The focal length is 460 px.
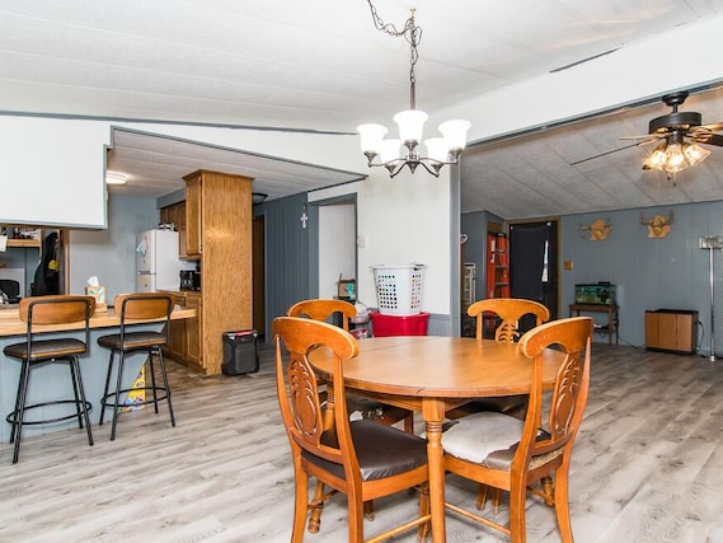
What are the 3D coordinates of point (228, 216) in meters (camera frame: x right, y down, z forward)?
(-1.51, -0.62, 5.18)

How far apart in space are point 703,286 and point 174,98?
23.2 feet

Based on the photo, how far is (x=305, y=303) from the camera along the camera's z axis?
284 centimetres

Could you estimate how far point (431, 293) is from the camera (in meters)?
4.54

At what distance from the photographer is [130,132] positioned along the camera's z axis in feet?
11.8

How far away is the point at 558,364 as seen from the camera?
2.04 metres

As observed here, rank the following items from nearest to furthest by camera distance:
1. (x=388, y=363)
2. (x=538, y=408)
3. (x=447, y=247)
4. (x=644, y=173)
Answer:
(x=538, y=408) → (x=388, y=363) → (x=447, y=247) → (x=644, y=173)

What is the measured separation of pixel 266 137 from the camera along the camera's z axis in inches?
170

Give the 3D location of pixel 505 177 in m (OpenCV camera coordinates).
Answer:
(1.97, -1.29, 6.32)

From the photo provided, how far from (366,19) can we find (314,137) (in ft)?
7.73

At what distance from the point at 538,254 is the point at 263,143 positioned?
5.73 metres

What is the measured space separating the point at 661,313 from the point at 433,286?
164 inches

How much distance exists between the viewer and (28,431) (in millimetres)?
3231

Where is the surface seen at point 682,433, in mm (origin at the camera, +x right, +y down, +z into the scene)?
(2312, 1162, 3329)

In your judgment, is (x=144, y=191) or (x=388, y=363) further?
(x=144, y=191)

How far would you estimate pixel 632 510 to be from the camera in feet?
7.37

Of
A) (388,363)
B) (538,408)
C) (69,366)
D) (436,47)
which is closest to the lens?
(538,408)

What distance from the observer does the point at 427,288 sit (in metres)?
4.56

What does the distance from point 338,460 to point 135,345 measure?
7.36 ft

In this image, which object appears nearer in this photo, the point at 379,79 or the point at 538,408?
the point at 538,408

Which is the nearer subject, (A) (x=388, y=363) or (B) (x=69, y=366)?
(A) (x=388, y=363)

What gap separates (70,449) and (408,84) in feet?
11.2

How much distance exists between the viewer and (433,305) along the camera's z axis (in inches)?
178
